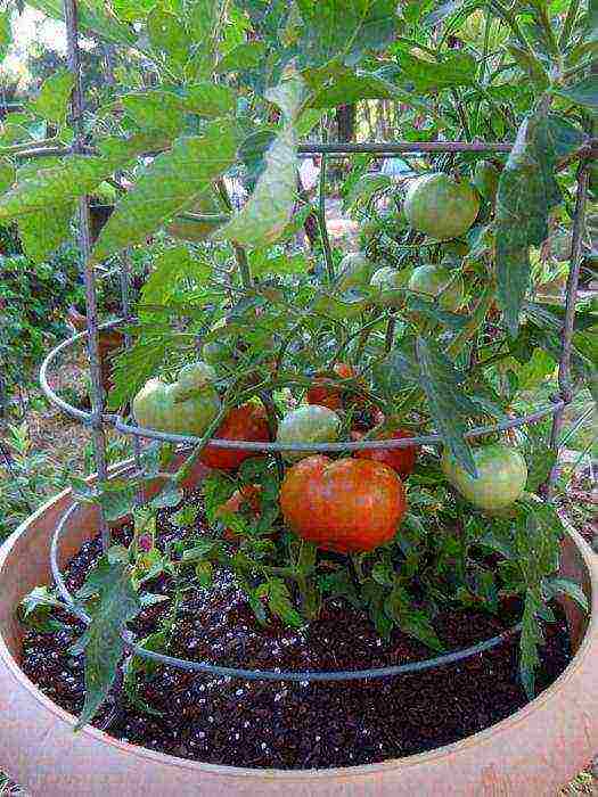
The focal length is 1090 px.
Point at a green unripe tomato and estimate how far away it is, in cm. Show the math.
Location: (490, 477)
Opposite edges: (442, 470), (526, 481)
Size in pixels = sqrt((526 - 442)^2 + (481 - 470)^2) = 85 px
Actual size ≈ 6.5 cm
Distance = focal length * actual size / size in pixels = 1090 * 6.5 / 85 = 83.4 cm
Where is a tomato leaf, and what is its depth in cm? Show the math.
Location: (523, 212)
Opposite edges: (512, 335), (539, 112)
Size in pixels = sqrt((539 - 512)^2 + (335 - 112)^2) = 225 px
Actual size ≈ 13.4 cm
Distance = focal length * actual size / size in pixels = 1090 * 13.4 / 225 = 64.9 cm
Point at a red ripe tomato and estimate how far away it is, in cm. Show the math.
Location: (343, 502)
Opposite edges: (280, 494), (404, 511)
Size in pixels = sqrt((404 - 280)^2 + (511 - 494)^2) = 125 px
Actual size ≈ 9.5 cm
Distance = focal length * actual size / size in pixels = 1090 * 9.5 / 125 = 82.8 cm
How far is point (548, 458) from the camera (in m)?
0.930
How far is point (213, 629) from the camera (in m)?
1.053
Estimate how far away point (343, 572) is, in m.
0.985
